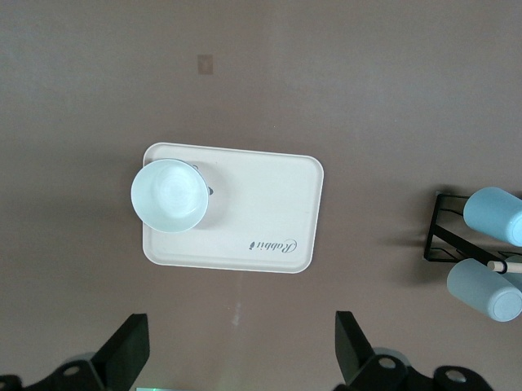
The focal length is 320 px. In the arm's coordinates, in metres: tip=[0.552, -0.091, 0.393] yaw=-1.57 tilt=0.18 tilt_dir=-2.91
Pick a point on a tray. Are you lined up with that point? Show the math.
Tray: at (261, 204)
Spot straight below the gripper: (247, 174)
Gap right in the picture ≈ 0.022 m
Gap up in the picture ≈ -0.055 m
Picture right, in the arm's axes = (cos(yaw), sin(yaw)) = (cos(-1.57), sin(-1.57)) = (0.001, -1.000)
Picture up, in the arm's axes = (-sin(yaw), cos(yaw)) = (1.000, 0.001)
Move = gap right × picture right + gap up × picture up = 0.022 × (0.001, -1.000) + (-0.055) × (1.000, 0.001) = (-0.055, -0.022) m
New position = tip + move = (0.552, -0.091) + (-0.055, -0.022) = (0.497, -0.113) m
Distance to move = √((-0.055)² + (-0.022)²) = 0.059 m
Lined up (within 0.02 m)? 0.059 ≥ 0.02, so no
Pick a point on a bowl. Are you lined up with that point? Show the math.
Bowl: at (170, 196)
Spot straight below the gripper: (247, 174)
Gap right in the picture ≈ -0.132 m
Gap up in the picture ≈ -0.029 m
Picture right, in the arm's axes = (cos(yaw), sin(yaw)) = (cos(-1.57), sin(-1.57)) = (0.001, -1.000)
Picture up, in the arm's axes = (-sin(yaw), cos(yaw)) = (1.000, 0.001)
Move = gap right × picture right + gap up × picture up = -0.132 × (0.001, -1.000) + (-0.029) × (1.000, 0.001) = (-0.029, 0.132) m
New position = tip + move = (0.552, -0.091) + (-0.029, 0.132) = (0.523, 0.041) m
Distance to move = √((-0.029)² + 0.132²) = 0.135 m
Lined up (within 0.02 m)? 0.135 ≥ 0.02, so no
